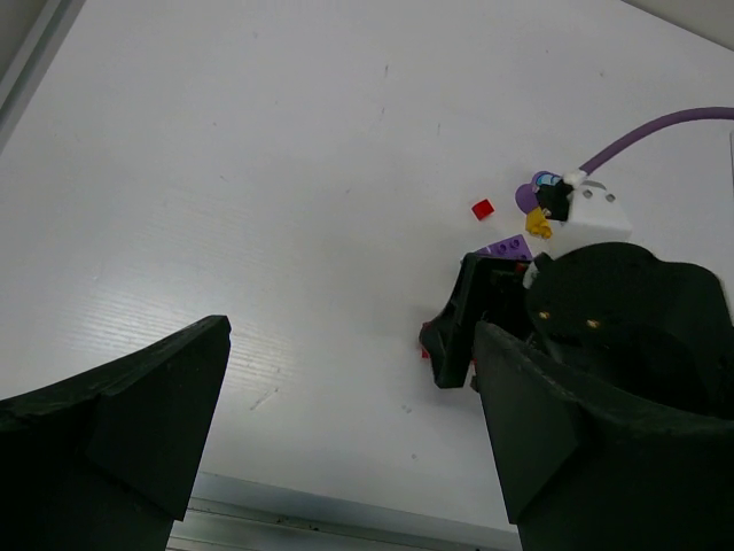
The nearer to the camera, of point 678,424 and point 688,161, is point 678,424.
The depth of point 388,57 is 49.7 cm.
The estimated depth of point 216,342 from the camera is 13.9 cm.
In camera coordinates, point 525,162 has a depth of 50.7 cm.
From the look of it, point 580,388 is 8.8 cm from the camera.
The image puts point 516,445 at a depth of 10.6 cm.
